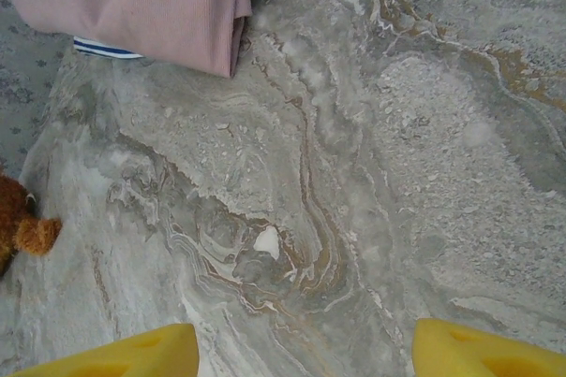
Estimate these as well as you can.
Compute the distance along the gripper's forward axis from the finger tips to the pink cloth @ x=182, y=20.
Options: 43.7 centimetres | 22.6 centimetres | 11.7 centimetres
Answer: 22.6 centimetres
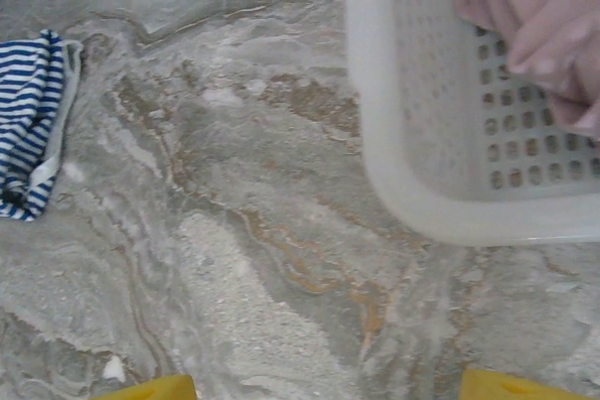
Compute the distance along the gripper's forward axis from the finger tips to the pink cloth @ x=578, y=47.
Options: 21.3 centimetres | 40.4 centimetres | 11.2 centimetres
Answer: 11.2 centimetres
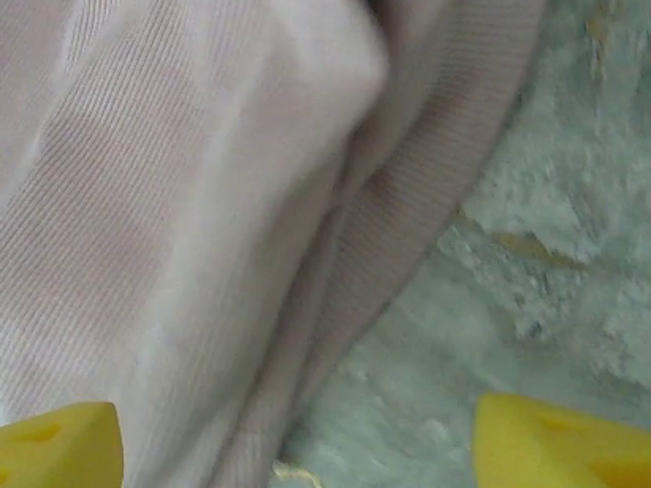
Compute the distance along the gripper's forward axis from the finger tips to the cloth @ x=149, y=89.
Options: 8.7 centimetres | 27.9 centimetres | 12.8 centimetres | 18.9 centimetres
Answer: 8.7 centimetres
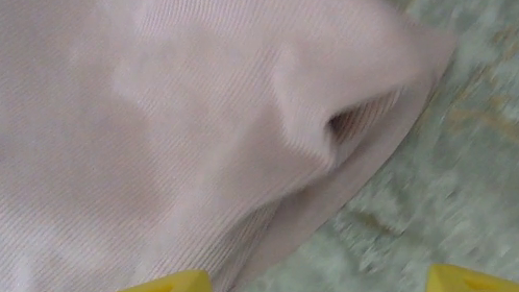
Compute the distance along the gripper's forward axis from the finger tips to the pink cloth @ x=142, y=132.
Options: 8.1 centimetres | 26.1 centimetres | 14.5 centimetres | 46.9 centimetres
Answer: 8.1 centimetres
